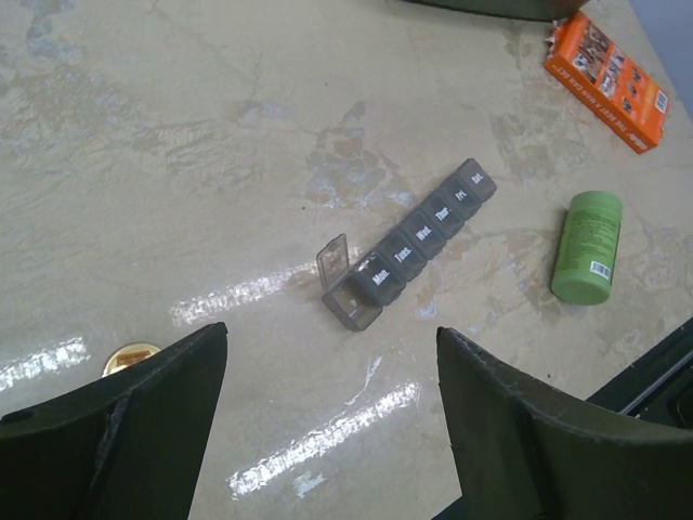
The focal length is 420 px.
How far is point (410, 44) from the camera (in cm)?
42.9
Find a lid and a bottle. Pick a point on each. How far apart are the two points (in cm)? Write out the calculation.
Lid: pixel (332, 259), depth ~ 28.7 cm
Bottle: pixel (583, 275), depth ~ 37.8 cm
Difference in the image plane ~ 22.1 cm
Depth difference = 37.8 - 28.7 = 9.1 cm
Straight-line distance = sqrt(difference in the image plane**2 + depth difference**2) = sqrt(22.1**2 + 9.1**2) = 23.9 cm
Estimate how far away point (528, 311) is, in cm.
39.8
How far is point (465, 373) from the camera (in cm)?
11.0
